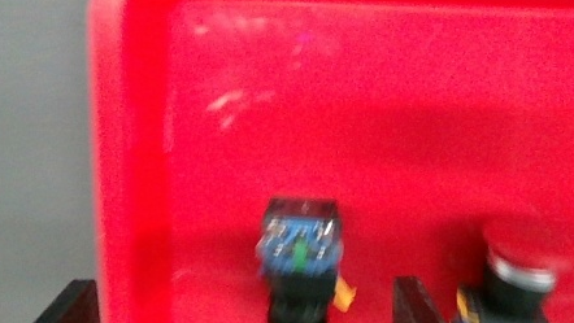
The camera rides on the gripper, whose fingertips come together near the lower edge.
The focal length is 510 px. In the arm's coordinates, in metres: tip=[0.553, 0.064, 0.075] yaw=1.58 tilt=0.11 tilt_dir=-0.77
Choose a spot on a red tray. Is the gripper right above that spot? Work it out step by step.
Red tray: at (379, 64)
Spot straight below the gripper: (265, 241)
Gap right in the image ≈ 0.051 m
Gap up in the image ≈ 0.076 m
Image right, in the arm's axes = (cos(yaw), sin(yaw)) = (cos(1.58), sin(1.58)) = (-0.009, 1.000)
Image up, in the arm's axes = (-sin(yaw), cos(yaw)) = (-1.000, -0.009)
Move = gap right × image right + gap up × image up = 0.051 × (-0.009, 1.000) + 0.076 × (-1.000, -0.009) = (-0.076, 0.050) m
New position = tip + move = (0.553, 0.064) + (-0.076, 0.050) = (0.477, 0.114) m
Distance to move = √((-0.076)² + 0.050²) = 0.091 m
Lined up (within 0.02 m)? 0.091 ≥ 0.02, so no
